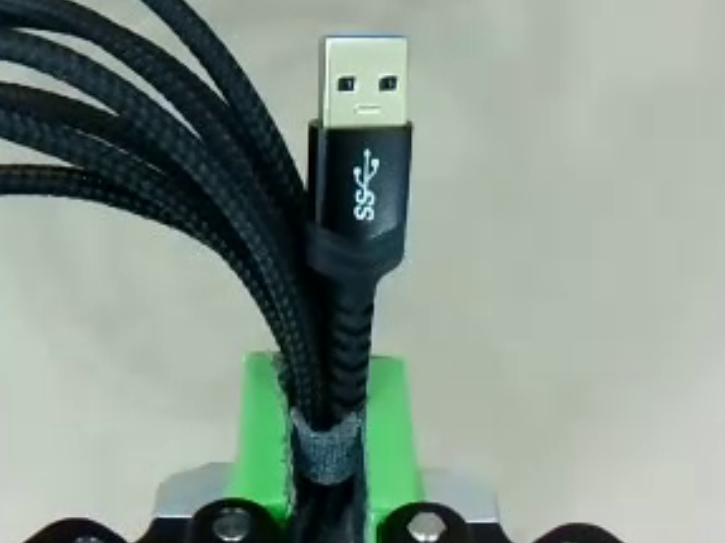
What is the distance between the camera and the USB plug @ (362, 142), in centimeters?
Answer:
11.7 cm or so.
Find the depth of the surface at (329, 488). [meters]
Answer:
0.143 m.
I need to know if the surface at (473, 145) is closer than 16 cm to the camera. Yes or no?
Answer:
No
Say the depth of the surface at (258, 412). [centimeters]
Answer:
It's roughly 12.8 cm from the lens.
